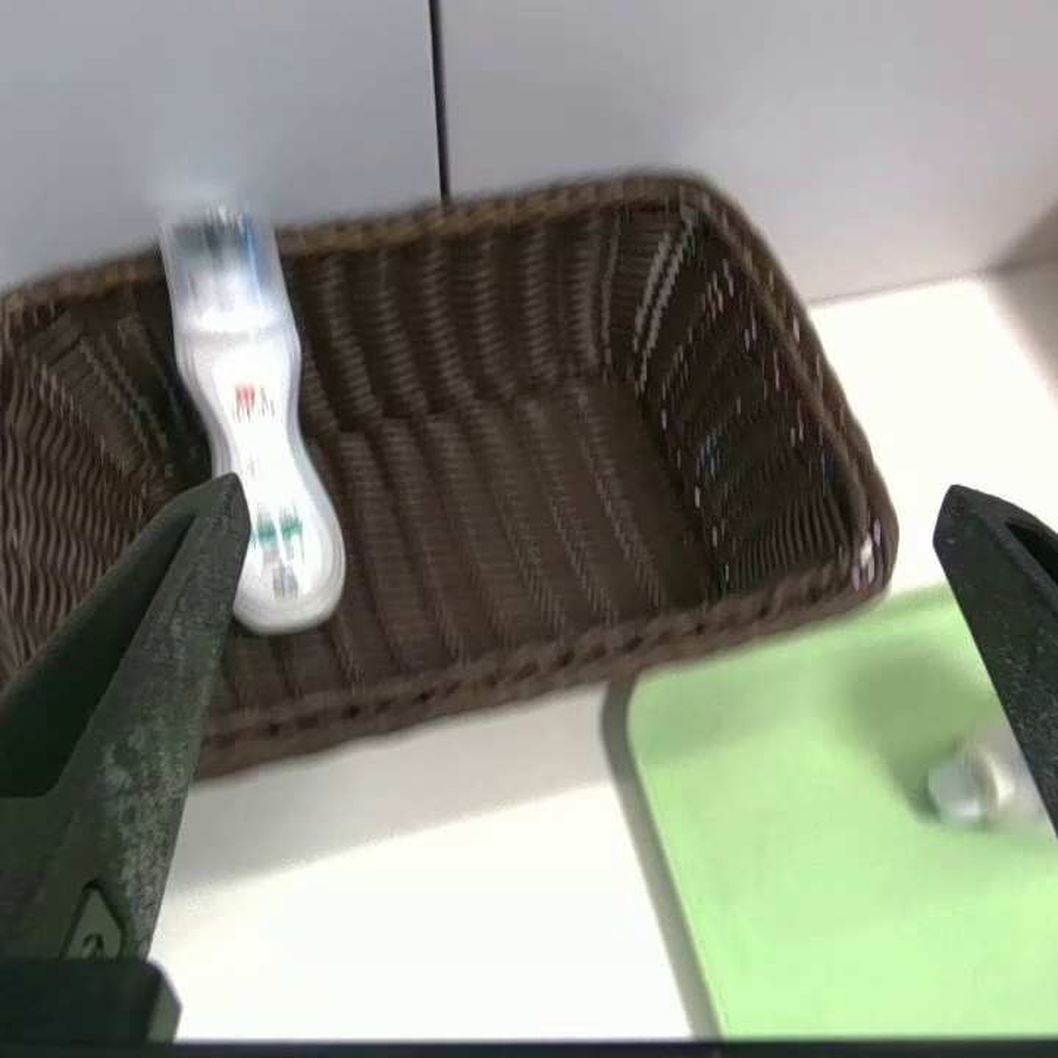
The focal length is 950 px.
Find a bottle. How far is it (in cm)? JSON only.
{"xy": [244, 413], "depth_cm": 33.7}
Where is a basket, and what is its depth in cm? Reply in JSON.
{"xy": [519, 441], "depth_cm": 43.3}
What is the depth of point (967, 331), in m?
0.484
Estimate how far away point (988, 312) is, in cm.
49.1
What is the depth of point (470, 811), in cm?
36.5
